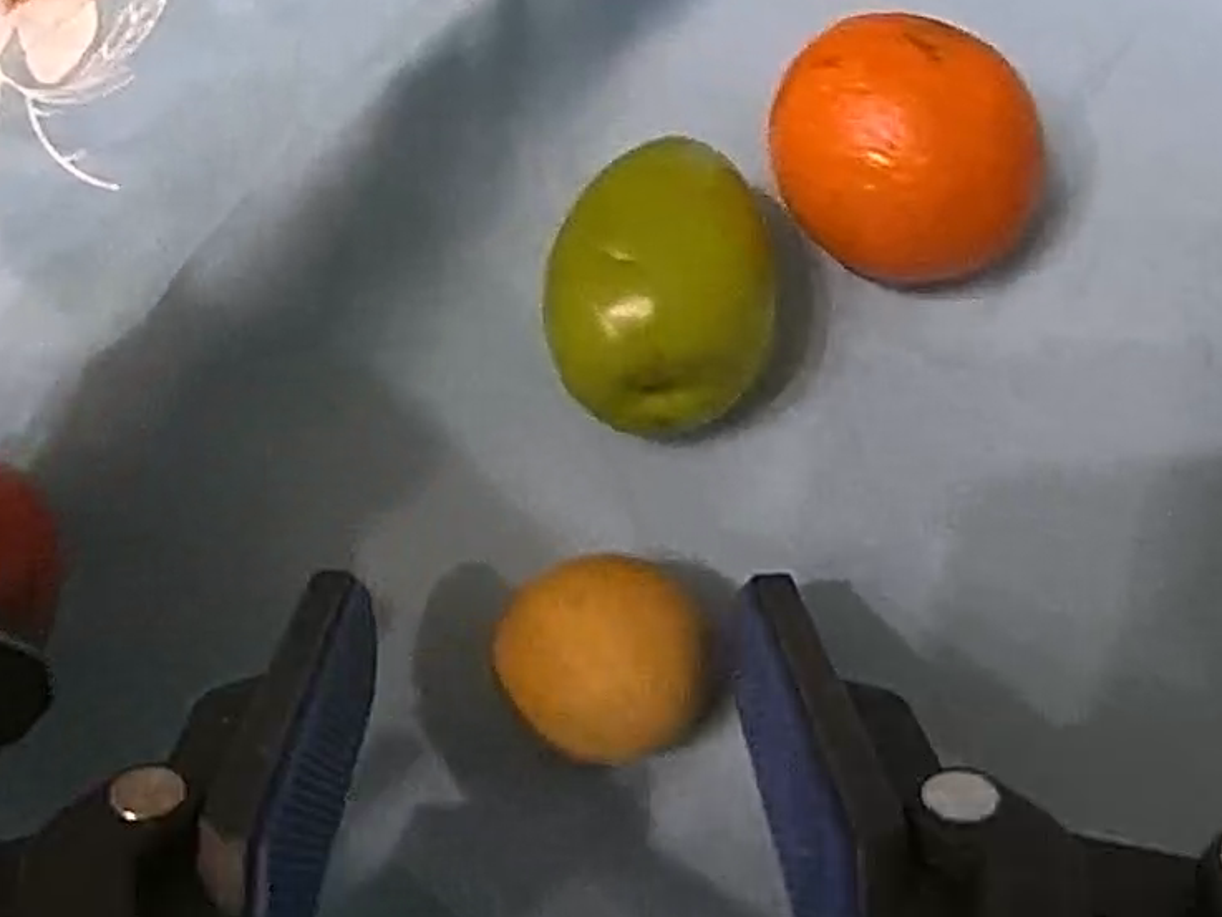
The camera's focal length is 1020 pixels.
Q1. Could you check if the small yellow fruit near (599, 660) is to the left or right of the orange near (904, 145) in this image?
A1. Left

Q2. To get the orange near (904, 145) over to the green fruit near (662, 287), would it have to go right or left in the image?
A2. Left

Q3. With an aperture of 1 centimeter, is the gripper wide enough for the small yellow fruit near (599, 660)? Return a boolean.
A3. False

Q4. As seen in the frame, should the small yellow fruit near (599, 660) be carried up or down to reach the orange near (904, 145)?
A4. Up

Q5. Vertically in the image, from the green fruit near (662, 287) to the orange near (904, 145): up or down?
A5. Up

